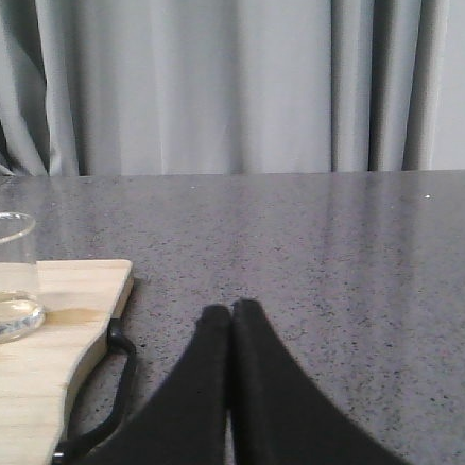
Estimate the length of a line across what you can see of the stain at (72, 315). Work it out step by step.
Actual span ≈ 3.5 cm
Edge pixels: (45, 317), (104, 314)
Span in the image = √((104 − 45)² + (317 − 314)²) = 59 px
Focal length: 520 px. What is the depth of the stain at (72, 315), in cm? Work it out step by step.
Distance = focal length × actual span ÷ span in the image = 520 × 3.5 ÷ 59 = 30.8 cm
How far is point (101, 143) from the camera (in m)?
0.730
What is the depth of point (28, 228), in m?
0.294
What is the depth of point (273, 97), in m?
0.691
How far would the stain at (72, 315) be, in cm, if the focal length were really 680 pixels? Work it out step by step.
Distance = focal length × actual span ÷ span in the image = 680 × 3.5 ÷ 59 = 40.3 cm
